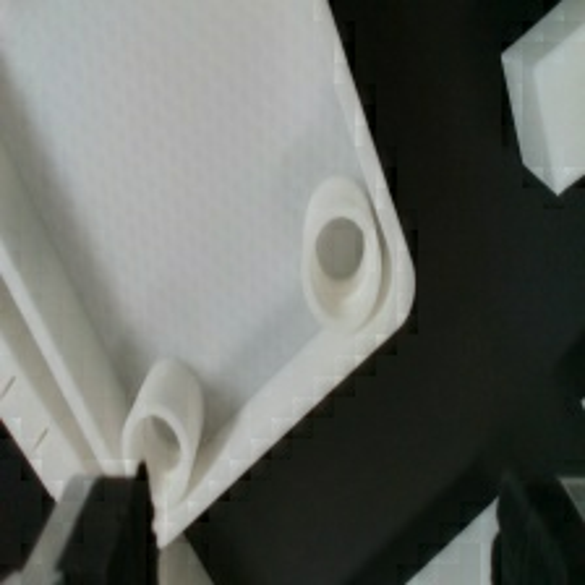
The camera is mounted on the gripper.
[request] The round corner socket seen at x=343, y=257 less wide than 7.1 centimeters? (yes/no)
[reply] Yes
